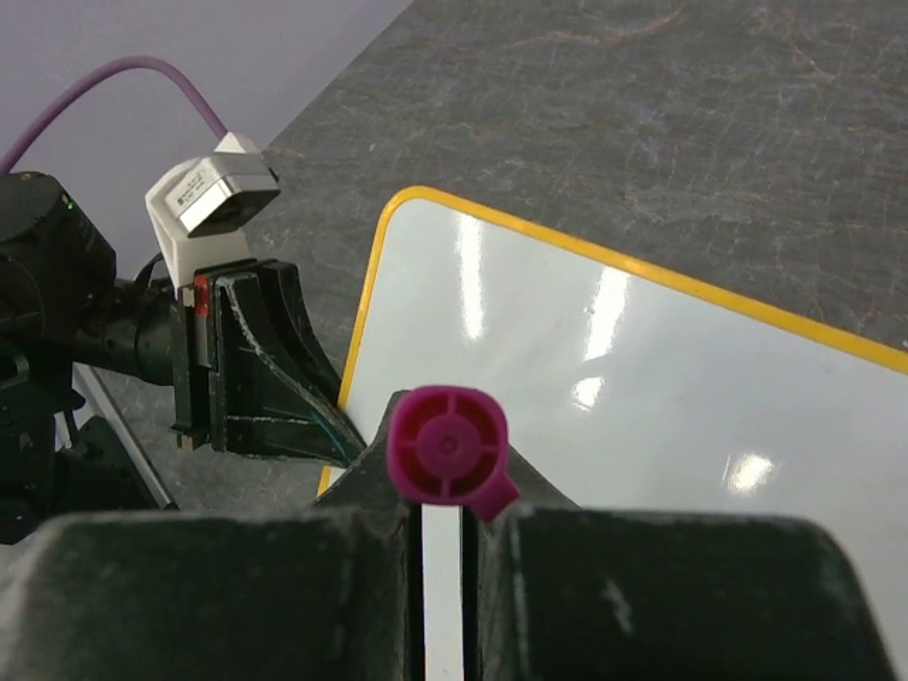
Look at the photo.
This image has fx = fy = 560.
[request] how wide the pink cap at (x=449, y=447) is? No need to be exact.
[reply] 15 mm
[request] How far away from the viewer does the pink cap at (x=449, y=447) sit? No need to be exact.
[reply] 70 mm
